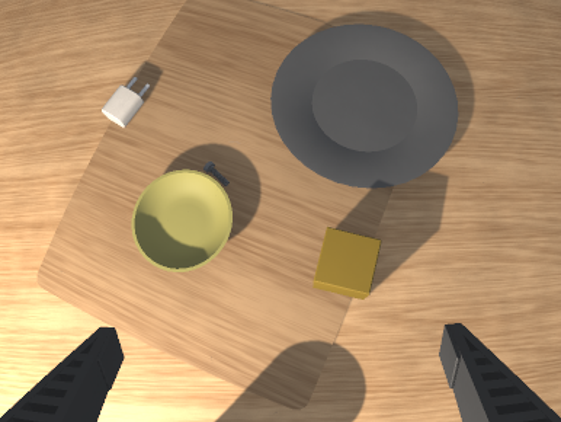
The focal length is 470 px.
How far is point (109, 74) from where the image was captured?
0.51 metres

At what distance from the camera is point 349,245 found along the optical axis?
38.7cm

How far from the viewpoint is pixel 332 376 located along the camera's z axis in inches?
15.94

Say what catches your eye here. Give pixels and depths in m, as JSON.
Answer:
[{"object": "bolt", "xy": [215, 172], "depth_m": 0.454}, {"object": "charger", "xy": [124, 104], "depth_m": 0.466}, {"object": "bowl", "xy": [182, 220], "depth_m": 0.447}, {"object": "plate", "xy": [364, 106], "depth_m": 0.469}, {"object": "block", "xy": [346, 264], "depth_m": 0.383}]

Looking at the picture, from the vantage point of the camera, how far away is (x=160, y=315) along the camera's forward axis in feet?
1.40

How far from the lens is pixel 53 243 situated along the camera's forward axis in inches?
17.85

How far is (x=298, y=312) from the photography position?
0.42 meters

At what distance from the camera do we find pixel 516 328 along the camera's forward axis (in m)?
0.41

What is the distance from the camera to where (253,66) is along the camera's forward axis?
0.49m
